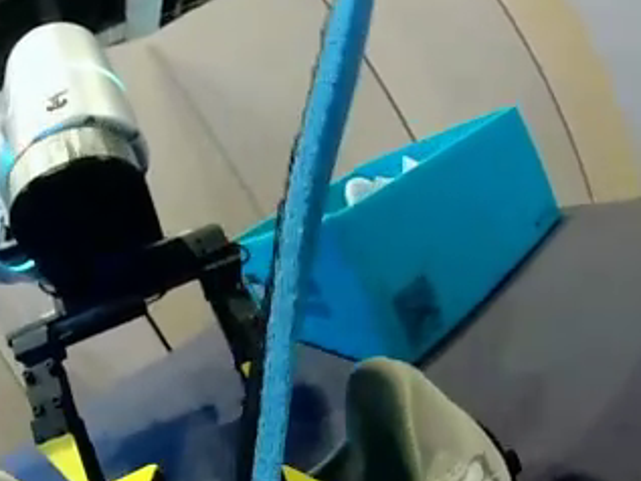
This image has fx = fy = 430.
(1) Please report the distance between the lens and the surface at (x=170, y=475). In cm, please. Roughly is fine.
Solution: 34
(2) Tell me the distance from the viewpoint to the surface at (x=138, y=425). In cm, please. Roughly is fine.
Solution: 50
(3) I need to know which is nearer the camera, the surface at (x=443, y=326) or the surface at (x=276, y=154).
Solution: surface at (x=443, y=326)
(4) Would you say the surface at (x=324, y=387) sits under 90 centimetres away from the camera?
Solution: Yes
